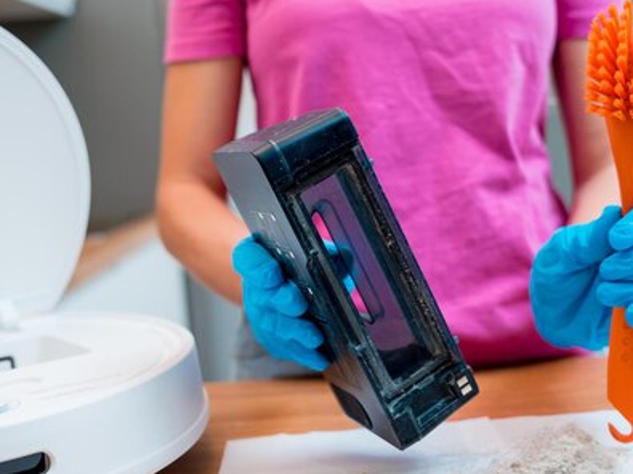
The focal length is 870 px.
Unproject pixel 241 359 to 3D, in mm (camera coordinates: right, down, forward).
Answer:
(-77, 126, 894)

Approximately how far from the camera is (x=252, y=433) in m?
0.67

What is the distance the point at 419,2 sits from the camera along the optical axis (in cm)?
80

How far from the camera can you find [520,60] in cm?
82

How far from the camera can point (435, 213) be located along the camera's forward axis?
2.69 ft

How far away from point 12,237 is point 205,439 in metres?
0.22

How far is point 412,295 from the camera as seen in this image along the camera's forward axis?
0.53 m

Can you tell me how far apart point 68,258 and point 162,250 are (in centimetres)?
95

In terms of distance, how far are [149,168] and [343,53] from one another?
2.89ft

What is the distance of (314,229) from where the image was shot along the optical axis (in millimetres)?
500

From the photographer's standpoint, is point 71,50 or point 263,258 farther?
point 71,50

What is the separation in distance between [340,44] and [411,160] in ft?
0.42

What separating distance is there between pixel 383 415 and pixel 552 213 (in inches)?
16.6

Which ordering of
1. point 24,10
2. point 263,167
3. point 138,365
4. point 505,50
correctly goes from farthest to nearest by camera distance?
point 24,10 > point 505,50 > point 138,365 > point 263,167

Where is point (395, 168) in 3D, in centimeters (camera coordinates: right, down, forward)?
(7, -6, 82)

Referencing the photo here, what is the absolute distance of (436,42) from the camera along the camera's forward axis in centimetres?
81

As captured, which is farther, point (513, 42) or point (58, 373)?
point (513, 42)

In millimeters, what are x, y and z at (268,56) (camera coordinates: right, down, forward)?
(-46, -173, 834)

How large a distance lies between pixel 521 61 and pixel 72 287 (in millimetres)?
656

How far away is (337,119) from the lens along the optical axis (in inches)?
19.6

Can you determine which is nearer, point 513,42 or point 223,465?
point 223,465

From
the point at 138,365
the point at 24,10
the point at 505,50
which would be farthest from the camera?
the point at 24,10

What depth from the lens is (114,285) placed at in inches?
51.6
